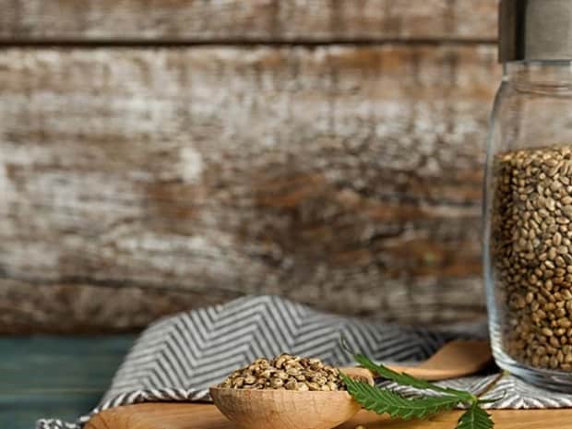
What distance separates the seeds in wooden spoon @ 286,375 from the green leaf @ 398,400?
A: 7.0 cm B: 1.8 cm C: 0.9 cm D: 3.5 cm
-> D
